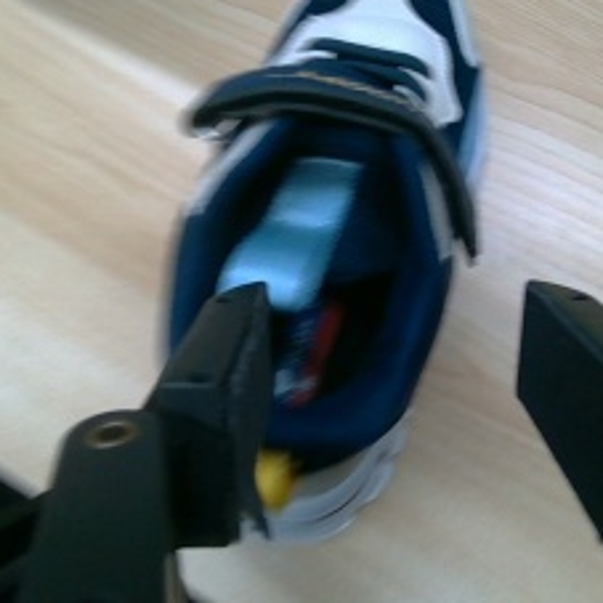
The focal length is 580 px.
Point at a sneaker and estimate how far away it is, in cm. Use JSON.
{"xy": [330, 211], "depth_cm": 15.0}
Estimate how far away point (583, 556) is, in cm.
20.7
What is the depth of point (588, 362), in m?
0.080
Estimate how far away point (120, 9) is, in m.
0.257
